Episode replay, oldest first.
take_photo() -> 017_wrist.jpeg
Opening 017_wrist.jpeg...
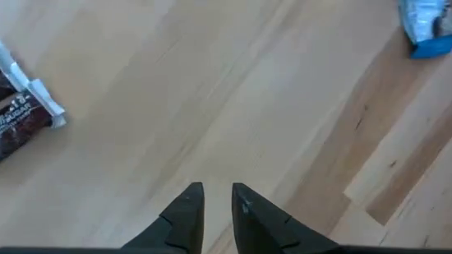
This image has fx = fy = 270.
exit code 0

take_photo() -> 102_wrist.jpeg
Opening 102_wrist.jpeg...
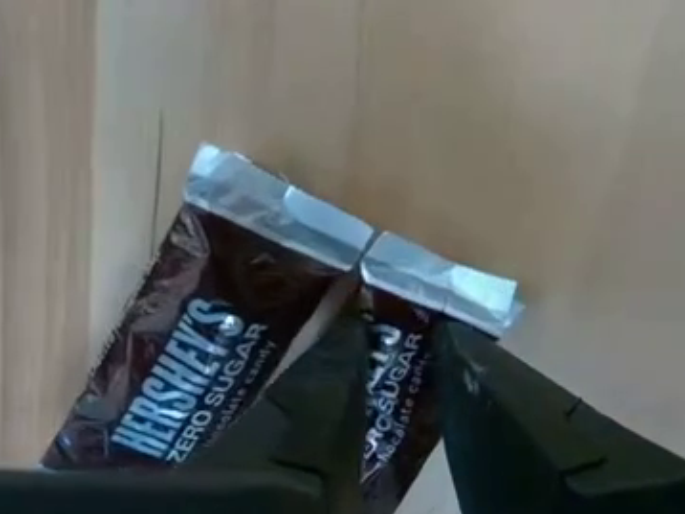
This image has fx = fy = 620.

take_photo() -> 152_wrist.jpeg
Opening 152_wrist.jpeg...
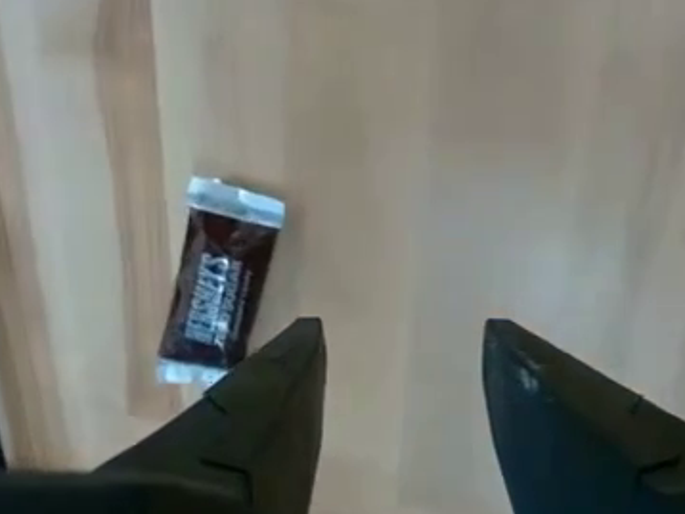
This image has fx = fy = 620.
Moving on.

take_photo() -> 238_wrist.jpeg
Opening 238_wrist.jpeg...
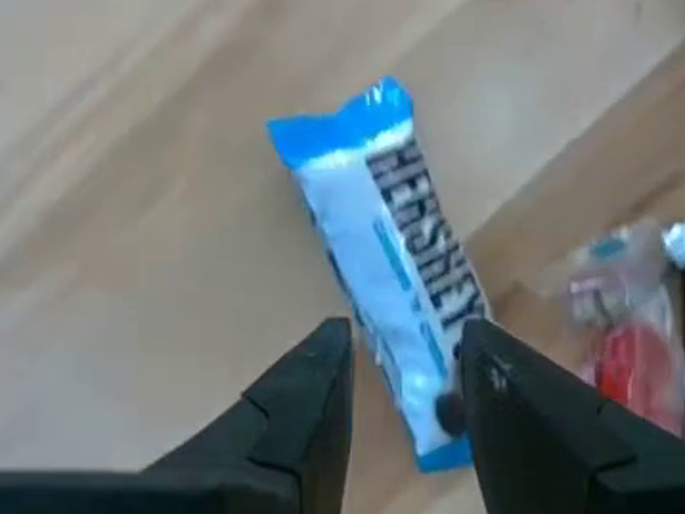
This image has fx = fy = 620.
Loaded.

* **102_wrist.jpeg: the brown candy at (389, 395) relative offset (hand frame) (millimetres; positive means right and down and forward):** (-4, +7, -3)
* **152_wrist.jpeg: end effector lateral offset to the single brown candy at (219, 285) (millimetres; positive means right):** -56
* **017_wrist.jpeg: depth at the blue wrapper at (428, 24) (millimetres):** 185
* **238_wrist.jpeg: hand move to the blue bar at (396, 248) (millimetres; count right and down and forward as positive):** (-1, -8, +30)
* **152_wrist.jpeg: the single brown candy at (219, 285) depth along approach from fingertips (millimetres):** 96
